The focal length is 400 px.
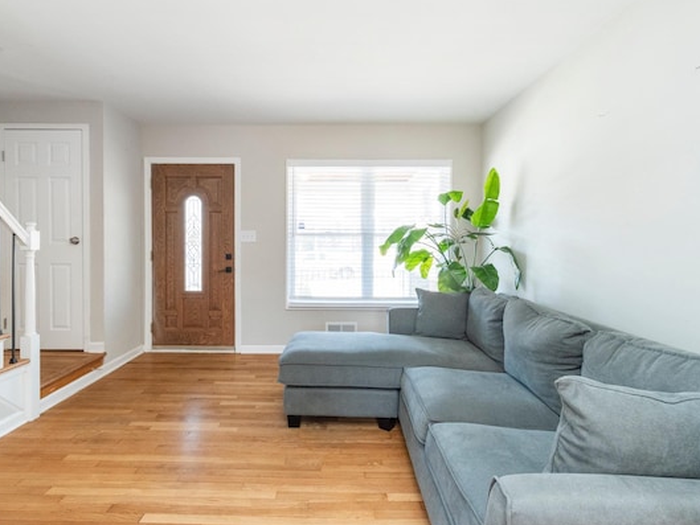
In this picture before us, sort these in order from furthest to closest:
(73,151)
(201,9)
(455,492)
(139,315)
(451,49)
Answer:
(139,315)
(73,151)
(451,49)
(201,9)
(455,492)

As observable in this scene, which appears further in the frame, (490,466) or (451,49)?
(451,49)

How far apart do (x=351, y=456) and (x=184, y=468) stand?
90 cm

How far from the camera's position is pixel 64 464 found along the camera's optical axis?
2034 millimetres

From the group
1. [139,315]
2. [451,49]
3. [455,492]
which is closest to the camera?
[455,492]

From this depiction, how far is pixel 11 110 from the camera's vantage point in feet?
11.2

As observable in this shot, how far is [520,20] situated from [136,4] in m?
2.09

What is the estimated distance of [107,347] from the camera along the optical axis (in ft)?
11.6

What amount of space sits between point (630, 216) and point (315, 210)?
2.79 meters

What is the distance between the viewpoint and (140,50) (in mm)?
2516

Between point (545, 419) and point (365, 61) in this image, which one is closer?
point (545, 419)

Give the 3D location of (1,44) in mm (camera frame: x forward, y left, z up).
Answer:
(2411, 2240, 1403)

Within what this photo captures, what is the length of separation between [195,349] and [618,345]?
151 inches

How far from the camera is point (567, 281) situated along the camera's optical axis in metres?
2.70

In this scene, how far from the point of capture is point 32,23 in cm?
218

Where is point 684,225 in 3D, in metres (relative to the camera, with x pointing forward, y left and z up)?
(1.79, -1.43, 0.16)

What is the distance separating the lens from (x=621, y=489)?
3.13 ft

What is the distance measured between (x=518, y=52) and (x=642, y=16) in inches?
28.5

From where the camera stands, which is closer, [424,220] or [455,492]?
[455,492]

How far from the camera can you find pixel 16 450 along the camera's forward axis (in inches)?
84.7

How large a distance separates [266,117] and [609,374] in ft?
11.4

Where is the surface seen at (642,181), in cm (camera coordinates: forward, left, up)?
(204, -142, 39)

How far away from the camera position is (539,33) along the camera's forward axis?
2.43 meters
